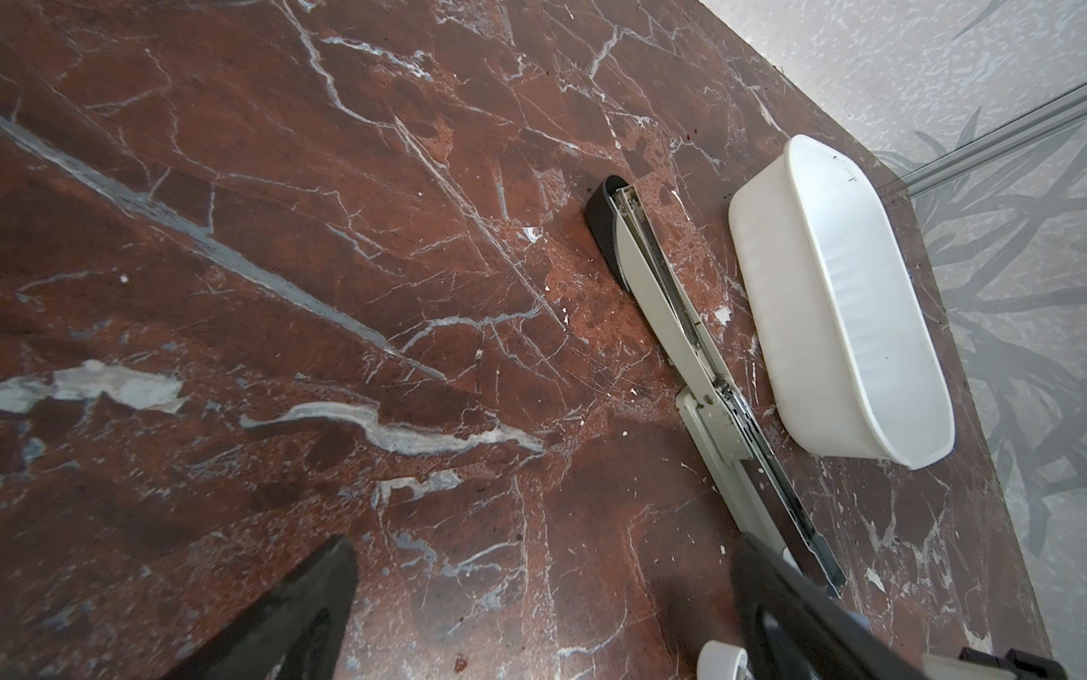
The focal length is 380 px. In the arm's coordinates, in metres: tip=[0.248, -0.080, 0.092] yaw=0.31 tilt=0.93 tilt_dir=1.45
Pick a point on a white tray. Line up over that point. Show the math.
White tray: pixel (835, 306)
Where the gripper would land: (440, 528)
Gap right in the image ≈ 0.235 m
Gap up in the image ≈ 0.121 m
Image right, in the arm's axes = (cos(yaw), sin(yaw)) = (cos(0.31), sin(0.31)) = (0.952, 0.305)
Image up, in the arm's axes = (-sin(yaw), cos(yaw)) = (-0.305, 0.952)
Move = gap right · image right + gap up · image up = 0.235 · (0.952, 0.305) + 0.121 · (-0.305, 0.952) = (0.187, 0.187) m
New position = tip + move = (0.248, -0.080) + (0.187, 0.187) = (0.435, 0.107) m
Distance to move = √(0.187² + 0.187²) = 0.264 m
Lined up before moving (within 0.02 m)? 0.264 ≥ 0.02, so no
